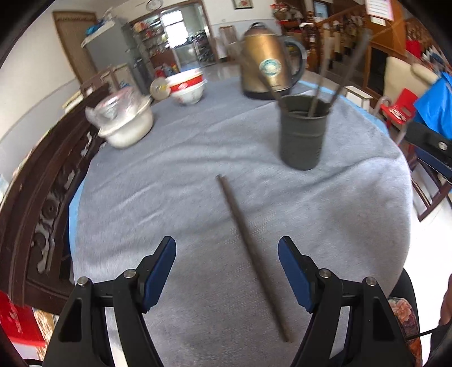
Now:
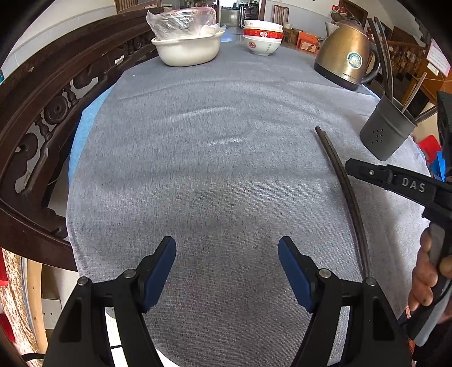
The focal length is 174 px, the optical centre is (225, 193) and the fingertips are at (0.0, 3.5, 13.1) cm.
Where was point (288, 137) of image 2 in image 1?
[194, 196]
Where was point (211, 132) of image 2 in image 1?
[142, 211]
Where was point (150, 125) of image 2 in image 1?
[109, 213]
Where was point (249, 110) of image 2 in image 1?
[167, 181]
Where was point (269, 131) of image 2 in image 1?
[180, 196]
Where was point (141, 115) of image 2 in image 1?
[104, 205]
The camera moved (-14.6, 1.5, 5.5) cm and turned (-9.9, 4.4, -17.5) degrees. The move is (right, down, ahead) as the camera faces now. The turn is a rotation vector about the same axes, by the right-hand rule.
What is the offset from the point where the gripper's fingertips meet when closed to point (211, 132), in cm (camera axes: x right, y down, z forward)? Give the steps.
In image 1: (142, 211)
Lens distortion: too large to triangulate
Estimated depth ≈ 21.1 cm
Right of the camera ≈ -1.8 cm
Down from the camera ≈ -7.8 cm
From the fingertips = (right, down, depth) − fingertips = (-1.8, -7.8, 21.1) − (0.0, 3.5, 13.1) = (-1.8, -11.3, 8.0) cm
Between the fingers? no
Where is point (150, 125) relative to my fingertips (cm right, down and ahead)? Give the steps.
In image 1: (109, 213)
Lens distortion: too large to triangulate
Estimated depth ≈ 21.8 cm
Right of the camera ≈ -10.7 cm
Down from the camera ≈ -9.8 cm
From the fingertips = (right, down, depth) − fingertips = (-10.7, -9.8, 21.8) − (0.0, 3.5, 13.1) = (-10.7, -13.3, 8.7) cm
Between the fingers? no
